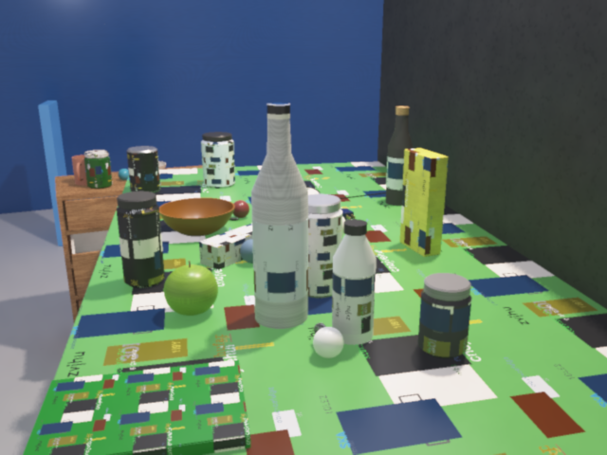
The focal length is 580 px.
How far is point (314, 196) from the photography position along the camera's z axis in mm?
889

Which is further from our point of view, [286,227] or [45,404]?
[286,227]

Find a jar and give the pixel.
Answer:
(322, 242)

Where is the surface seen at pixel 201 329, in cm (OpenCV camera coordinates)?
(-13.9, 14.0, 80.4)

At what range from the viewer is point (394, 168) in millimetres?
1357

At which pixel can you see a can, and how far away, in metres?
(143, 169), 1.458 metres

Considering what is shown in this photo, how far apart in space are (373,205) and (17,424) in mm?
1262

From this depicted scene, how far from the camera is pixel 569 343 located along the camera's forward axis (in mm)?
755

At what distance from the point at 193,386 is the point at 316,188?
951mm

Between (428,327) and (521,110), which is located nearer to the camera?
(428,327)

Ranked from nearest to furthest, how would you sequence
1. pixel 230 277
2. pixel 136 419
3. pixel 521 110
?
pixel 136 419, pixel 230 277, pixel 521 110

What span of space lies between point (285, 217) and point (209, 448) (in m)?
0.30

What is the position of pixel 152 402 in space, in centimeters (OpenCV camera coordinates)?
(-15.9, 18.5, 62.1)

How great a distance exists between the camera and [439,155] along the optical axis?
102.0 centimetres

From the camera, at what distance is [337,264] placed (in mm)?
737

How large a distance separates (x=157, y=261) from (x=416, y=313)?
0.41 m

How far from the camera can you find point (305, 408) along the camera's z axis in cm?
63.1

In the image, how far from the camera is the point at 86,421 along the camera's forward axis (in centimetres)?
59.3

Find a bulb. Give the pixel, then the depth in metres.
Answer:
[327, 340], 0.709 metres

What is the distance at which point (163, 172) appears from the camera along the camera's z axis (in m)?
1.71
